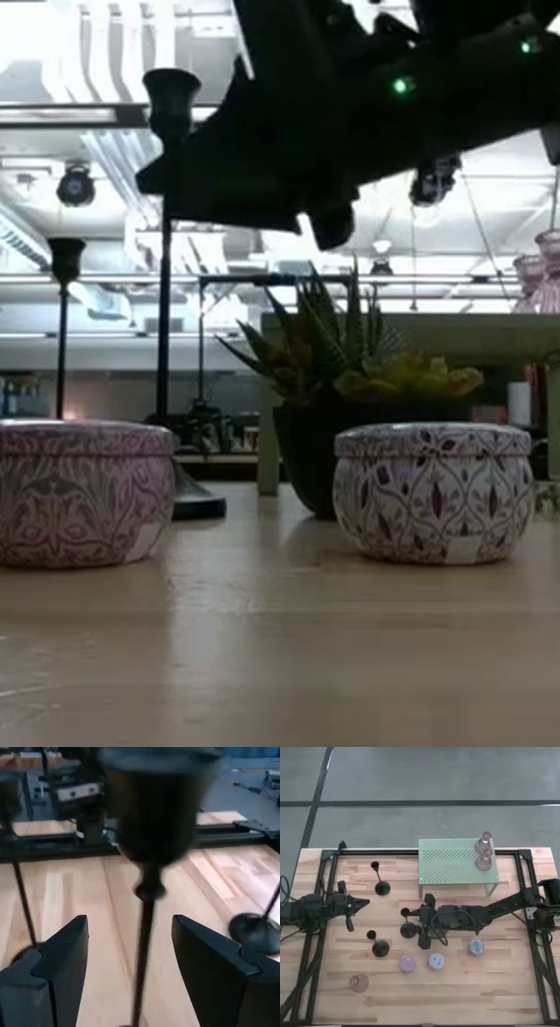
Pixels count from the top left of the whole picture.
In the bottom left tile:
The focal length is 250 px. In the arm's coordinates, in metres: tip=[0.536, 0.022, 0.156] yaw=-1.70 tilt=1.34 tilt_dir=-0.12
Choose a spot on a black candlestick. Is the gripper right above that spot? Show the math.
Black candlestick: at (148, 840)
Where the gripper would land: (134, 995)
Gap right in the picture ≈ 0.001 m
Gap up in the picture ≈ -0.017 m (measured in the arm's xy plane; from this camera angle, the point appears above the landing spot)
Picture right, in the arm's axes = (cos(yaw), sin(yaw)) = (cos(-1.70), sin(-1.70)) = (-0.129, -0.992)
Picture up, in the arm's axes = (-sin(yaw), cos(yaw)) = (0.992, -0.129)
Move = gap right · picture right + gap up · picture up = 0.001 · (-0.129, -0.992) + (-0.017) · (0.992, -0.129) = (-0.017, 0.001) m
Target = tip + move = (0.536, 0.022) + (-0.017, 0.001) = (0.519, 0.023) m
Distance to move = √((-0.017)² + 0.001²) = 0.017 m
Lined up (within 0.02 m)? 0.017 < 0.02, so yes
